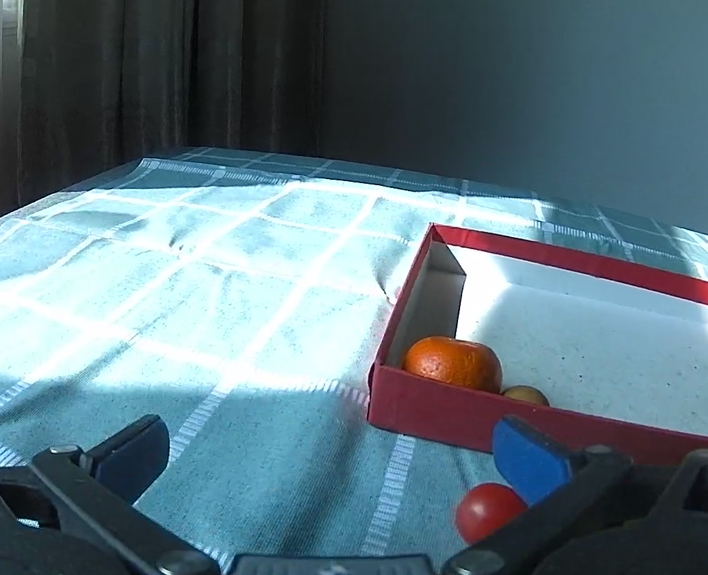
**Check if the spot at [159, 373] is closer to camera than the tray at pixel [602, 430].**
no

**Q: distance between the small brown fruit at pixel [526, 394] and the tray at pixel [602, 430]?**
3.8 centimetres

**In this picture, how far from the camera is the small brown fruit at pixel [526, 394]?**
20.4 centimetres

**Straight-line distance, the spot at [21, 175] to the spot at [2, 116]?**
11.8 centimetres

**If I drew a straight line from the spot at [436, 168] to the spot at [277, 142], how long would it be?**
40.7 centimetres

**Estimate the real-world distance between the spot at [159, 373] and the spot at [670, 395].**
28.3 centimetres

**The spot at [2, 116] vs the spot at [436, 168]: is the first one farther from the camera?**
no

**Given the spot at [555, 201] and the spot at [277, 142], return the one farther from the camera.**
the spot at [277, 142]

